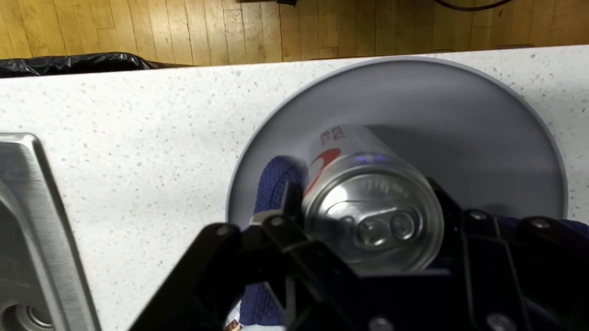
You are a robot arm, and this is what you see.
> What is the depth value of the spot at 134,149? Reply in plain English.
From the lens, the spot at 134,149 is about 10.7 inches away.
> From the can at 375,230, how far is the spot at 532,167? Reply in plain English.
As the crow flies, the can at 375,230 to the spot at 532,167 is 7.4 inches.
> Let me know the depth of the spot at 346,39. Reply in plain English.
The camera is separated from the spot at 346,39 by 41.2 inches.
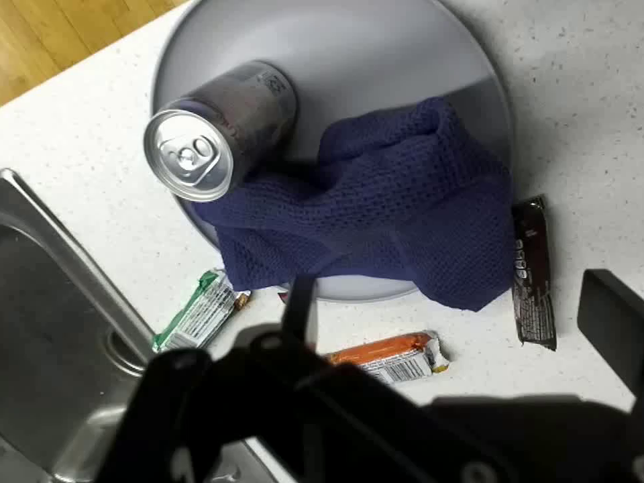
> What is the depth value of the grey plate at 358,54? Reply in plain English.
From the lens, the grey plate at 358,54 is about 12.6 inches away.
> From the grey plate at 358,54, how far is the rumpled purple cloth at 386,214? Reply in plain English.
As the crow flies, the grey plate at 358,54 to the rumpled purple cloth at 386,214 is 4.6 inches.
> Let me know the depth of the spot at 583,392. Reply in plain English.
The camera is separated from the spot at 583,392 by 17.5 inches.
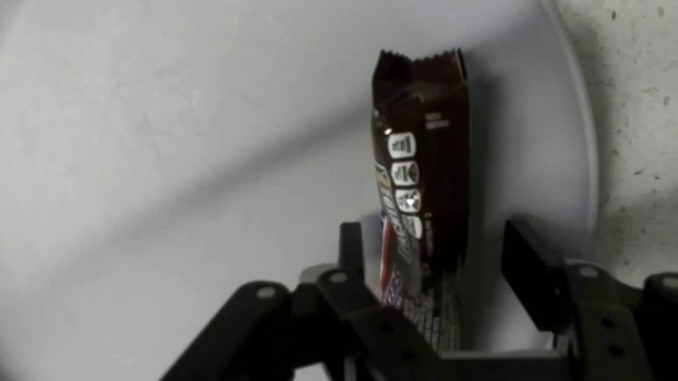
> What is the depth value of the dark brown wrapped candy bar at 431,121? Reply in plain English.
From the lens, the dark brown wrapped candy bar at 431,121 is about 5.3 inches away.
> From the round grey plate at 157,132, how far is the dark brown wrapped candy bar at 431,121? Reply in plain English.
As the crow flies, the round grey plate at 157,132 to the dark brown wrapped candy bar at 431,121 is 4.1 inches.
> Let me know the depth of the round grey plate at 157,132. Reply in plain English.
The camera is separated from the round grey plate at 157,132 by 7.0 inches.
